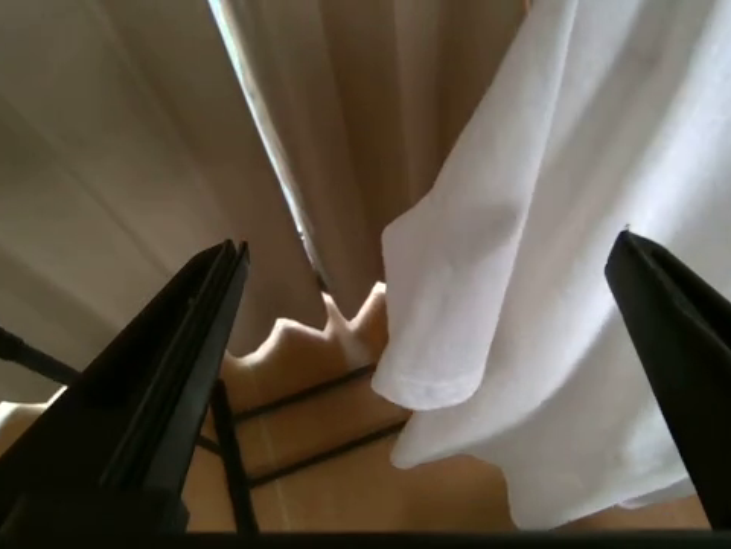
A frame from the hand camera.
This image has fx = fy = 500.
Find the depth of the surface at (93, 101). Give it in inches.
26.6 in.

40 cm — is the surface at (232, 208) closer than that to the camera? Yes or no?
No.

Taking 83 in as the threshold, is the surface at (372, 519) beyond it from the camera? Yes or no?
No.

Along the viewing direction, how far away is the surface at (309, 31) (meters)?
0.703 m.

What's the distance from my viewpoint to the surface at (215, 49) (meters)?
0.687 m.

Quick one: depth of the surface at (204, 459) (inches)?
49.7 in.

